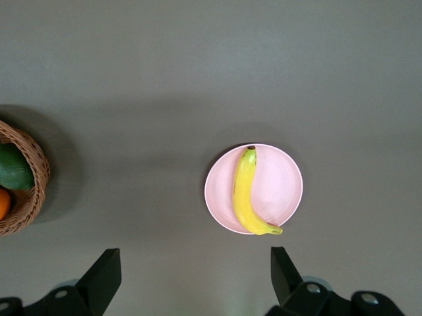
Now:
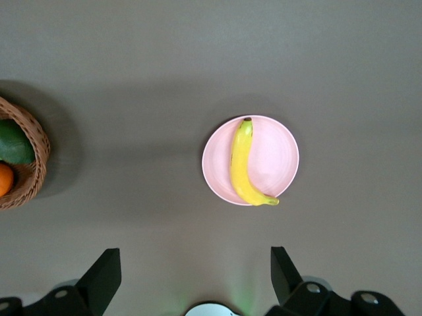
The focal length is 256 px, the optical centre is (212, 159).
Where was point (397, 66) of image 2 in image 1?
[399, 98]
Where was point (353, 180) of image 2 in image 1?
[358, 210]
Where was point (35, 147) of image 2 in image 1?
[35, 173]
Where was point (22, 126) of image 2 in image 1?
[23, 151]
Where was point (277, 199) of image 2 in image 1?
[281, 228]
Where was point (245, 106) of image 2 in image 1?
[249, 134]
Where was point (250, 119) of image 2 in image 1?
[254, 147]
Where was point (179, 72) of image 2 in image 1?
[184, 99]
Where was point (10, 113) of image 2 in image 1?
[12, 138]
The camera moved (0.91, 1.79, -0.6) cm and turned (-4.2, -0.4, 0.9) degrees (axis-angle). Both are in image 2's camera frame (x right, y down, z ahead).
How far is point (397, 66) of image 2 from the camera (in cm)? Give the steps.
Same point in image 1: (399, 98)
Lens distortion: small
Without the rotation = (399, 98) rotated by (4.2, 0.4, -0.9) degrees = (405, 74)
Disparity in x = 405 - 397 = 8 px, too small to triangulate
Depth ≈ 47.4 cm
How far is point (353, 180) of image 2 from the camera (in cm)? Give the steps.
Same point in image 1: (358, 210)
Lens distortion: small
Without the rotation = (358, 210) rotated by (4.2, 0.4, -0.9) degrees = (359, 189)
Disparity in y = 189 - 180 = 9 px, too small to triangulate
Depth ≈ 56.0 cm
